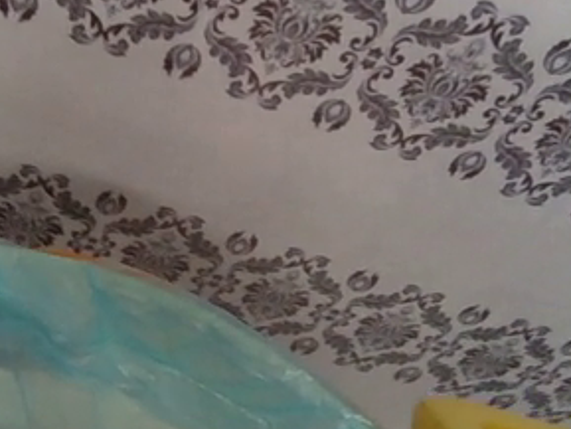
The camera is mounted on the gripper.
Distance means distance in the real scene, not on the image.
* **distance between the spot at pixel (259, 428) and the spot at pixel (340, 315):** 6.1 inches
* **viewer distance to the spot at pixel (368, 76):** 10.9 inches
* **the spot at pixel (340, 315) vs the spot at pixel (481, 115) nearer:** the spot at pixel (481, 115)
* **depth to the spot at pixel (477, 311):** 14.9 inches
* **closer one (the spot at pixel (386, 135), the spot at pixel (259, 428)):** the spot at pixel (259, 428)
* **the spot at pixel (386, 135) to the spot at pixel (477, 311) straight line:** 4.8 inches
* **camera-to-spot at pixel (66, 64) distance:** 10.4 inches
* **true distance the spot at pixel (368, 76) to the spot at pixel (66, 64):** 4.2 inches
